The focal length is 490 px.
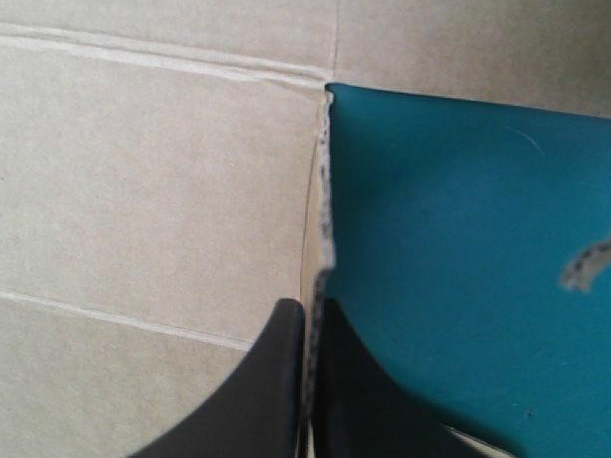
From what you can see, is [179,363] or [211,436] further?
[179,363]

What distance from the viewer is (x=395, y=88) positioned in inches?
5.26

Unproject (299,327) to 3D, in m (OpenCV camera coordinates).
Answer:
(-0.001, 0.020, 0.102)

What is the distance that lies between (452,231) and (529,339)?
4.7cm

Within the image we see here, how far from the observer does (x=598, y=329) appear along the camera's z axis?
156mm

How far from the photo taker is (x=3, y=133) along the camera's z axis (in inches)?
6.79

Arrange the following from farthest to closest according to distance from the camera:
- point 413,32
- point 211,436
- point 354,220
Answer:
point 354,220 → point 413,32 → point 211,436

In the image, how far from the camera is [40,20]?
0.148 meters

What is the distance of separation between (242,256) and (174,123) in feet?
0.171

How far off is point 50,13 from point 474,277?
0.154 m

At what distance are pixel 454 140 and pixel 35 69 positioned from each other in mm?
133

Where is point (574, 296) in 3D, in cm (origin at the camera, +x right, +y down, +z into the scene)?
(8.2, 2.0, 15.2)

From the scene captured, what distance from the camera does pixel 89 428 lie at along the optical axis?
0.252 metres

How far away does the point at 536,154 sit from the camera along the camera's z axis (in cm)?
13.3

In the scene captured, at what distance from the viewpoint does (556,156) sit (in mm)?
133

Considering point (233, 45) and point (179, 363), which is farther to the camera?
point (179, 363)

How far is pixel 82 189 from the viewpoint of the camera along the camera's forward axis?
0.177 metres

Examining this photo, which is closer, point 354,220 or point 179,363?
point 354,220

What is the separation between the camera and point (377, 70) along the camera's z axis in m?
0.131

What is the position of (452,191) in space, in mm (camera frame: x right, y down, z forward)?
(43, -11, 144)

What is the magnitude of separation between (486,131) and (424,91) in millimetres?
20

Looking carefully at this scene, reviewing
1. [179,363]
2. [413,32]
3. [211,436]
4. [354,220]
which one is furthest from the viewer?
[179,363]

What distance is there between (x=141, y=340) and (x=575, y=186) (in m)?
0.172
